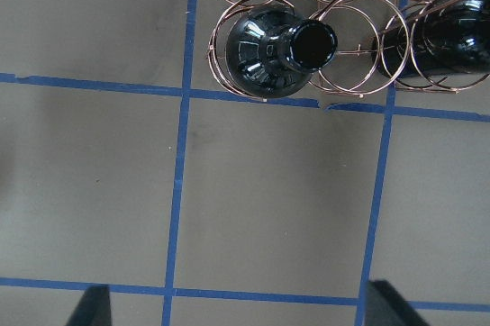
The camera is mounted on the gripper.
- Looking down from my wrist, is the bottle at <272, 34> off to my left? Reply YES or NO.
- NO.
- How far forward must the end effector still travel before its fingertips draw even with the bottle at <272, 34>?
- 133mm ahead.
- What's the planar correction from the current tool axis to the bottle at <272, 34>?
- Shift 34mm to the right and 117mm up.
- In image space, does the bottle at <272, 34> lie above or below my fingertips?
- In the frame, the bottle at <272, 34> is above the fingertips.
